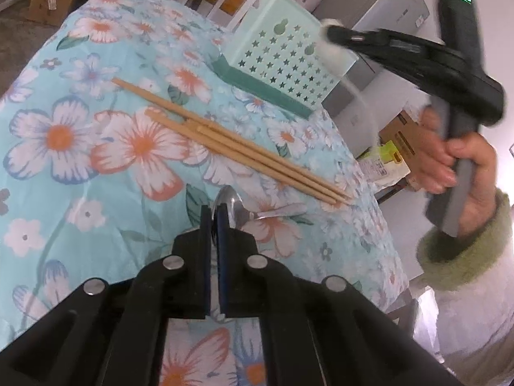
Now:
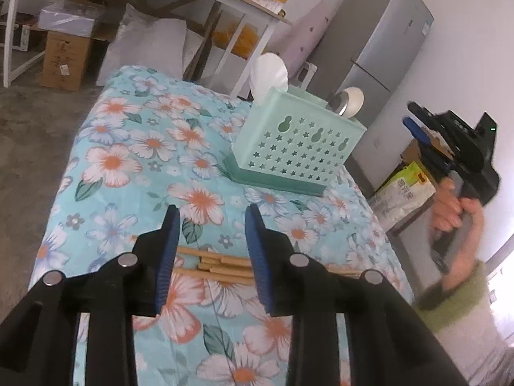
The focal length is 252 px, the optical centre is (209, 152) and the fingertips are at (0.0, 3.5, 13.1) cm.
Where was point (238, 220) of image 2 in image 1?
[225, 106]
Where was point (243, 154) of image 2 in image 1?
[234, 52]
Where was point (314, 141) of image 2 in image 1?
[307, 54]
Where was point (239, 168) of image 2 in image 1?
[228, 66]
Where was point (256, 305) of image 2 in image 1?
[248, 182]
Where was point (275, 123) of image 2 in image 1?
[271, 24]
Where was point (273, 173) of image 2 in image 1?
[262, 79]
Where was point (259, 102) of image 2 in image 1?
[258, 4]
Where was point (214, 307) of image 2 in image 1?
[199, 170]
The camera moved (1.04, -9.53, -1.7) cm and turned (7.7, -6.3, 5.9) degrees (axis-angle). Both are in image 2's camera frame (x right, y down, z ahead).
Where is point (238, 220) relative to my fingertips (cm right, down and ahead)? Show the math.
Same point in image 1: (225, 106)
Lens distortion: small
Without the rotation = (225, 106) rotated by (-7.7, 6.3, -5.9) degrees = (250, 137)
Shift in y = 137 - 220 = -83 px
Pixels from centre = 137 - 152 = -15 px
Depth = (focal length * move down - pixels from centre * move ahead) / shift = (252 * (-9.53) - (-15) * (-1.7)) / (-83) = (-2401.56 - 25.5) / (-83) = -2427.06 / (-83) = 29.2 cm
Right of the camera: about 3.5 cm
Down from the camera: about 8.0 cm
From the fingertips = (right, down, depth) - fingertips = (3.5, 8.0, 29.2) - (0.0, 3.5, 13.1) = (3.5, 4.5, 16.1) cm
Between the fingers? no
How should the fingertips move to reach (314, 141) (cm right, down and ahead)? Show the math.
Same point in image 1: (307, 54)
Lens distortion: too large to triangulate
Estimated depth: about 33.2 cm
Right of the camera: about 14.7 cm
Down from the camera: about -1.6 cm
From the fingertips = (right, down, depth) - fingertips = (14.7, -1.6, 33.2) - (0.0, 3.5, 13.1) = (14.7, -5.1, 20.1) cm
Between the fingers? no
